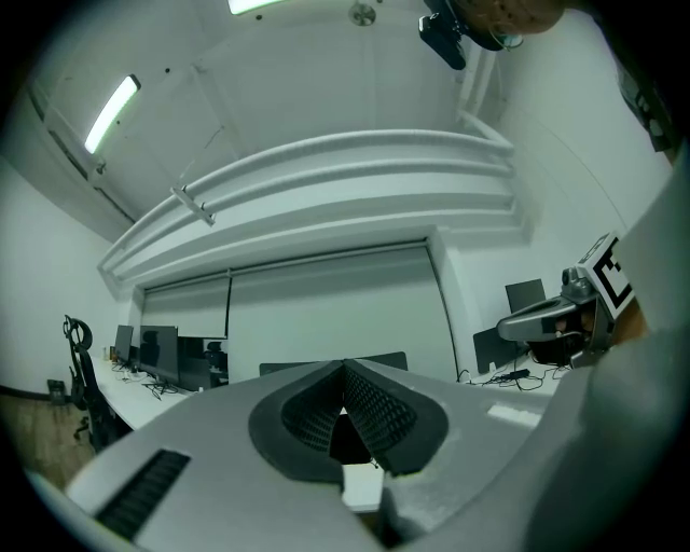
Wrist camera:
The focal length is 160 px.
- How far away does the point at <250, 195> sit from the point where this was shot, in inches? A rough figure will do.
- Close to 36 in.
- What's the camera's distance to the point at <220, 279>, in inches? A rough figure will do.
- I'd say 53 in.
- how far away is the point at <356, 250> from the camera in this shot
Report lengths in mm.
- That's 1269 mm.
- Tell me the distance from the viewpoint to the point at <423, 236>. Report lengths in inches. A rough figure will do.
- The point at <423, 236> sits about 48 in away.
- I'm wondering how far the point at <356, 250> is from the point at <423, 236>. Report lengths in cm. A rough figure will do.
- Straight line: 55 cm.
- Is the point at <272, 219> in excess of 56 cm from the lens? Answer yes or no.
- yes
